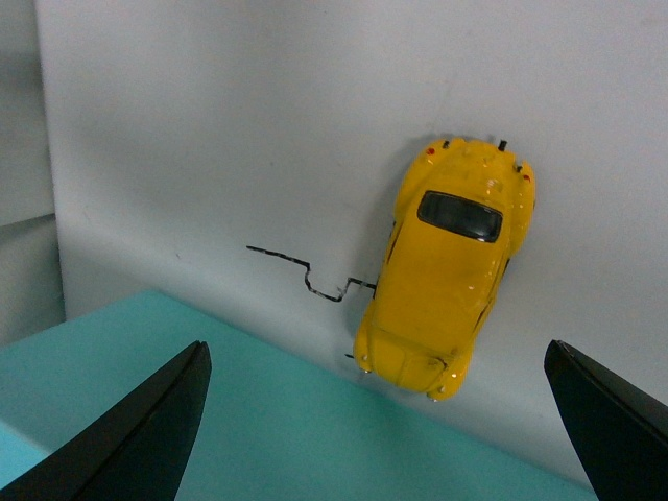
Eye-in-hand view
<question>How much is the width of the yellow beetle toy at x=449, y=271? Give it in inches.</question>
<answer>I'd say 1.5 inches.</answer>
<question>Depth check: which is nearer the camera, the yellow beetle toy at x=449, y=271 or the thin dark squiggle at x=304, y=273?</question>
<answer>The yellow beetle toy is closer to the camera.</answer>
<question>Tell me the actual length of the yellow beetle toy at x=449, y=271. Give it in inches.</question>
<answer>I'd guess 3.8 inches.</answer>
